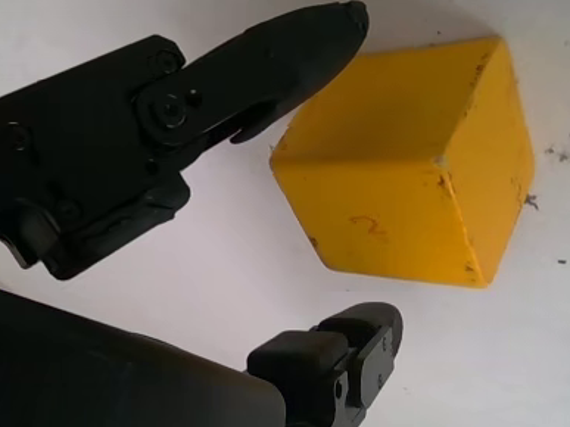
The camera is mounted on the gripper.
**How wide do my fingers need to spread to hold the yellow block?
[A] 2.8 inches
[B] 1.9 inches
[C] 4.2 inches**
[A] 2.8 inches

